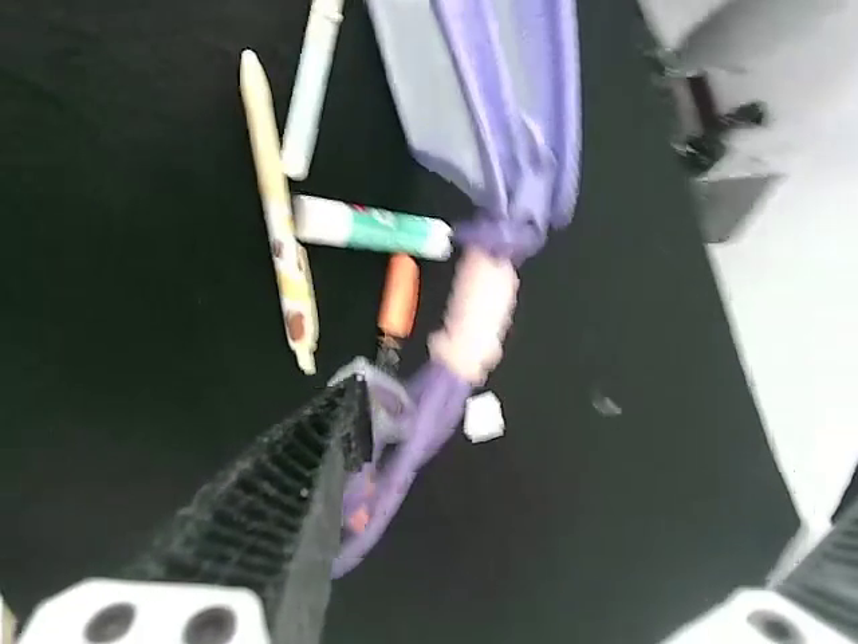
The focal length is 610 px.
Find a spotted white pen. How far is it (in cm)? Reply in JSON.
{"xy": [287, 254], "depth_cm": 28.4}
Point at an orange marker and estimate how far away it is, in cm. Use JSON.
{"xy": [397, 311], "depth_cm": 31.8}
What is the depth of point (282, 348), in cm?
29.1
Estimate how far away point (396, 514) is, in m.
0.33
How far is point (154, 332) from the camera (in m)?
0.26
